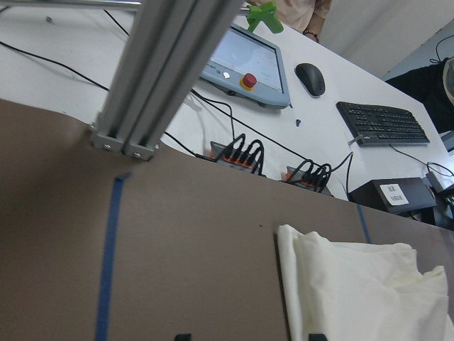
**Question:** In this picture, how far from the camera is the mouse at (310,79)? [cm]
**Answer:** 90.4 centimeters from the camera.

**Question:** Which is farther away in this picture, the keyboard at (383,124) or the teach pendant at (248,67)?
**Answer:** It would be the keyboard.

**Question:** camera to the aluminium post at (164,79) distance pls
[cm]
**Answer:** 29.0 centimeters or so.

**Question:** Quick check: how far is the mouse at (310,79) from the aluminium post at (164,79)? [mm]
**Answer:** roughly 697 millimeters

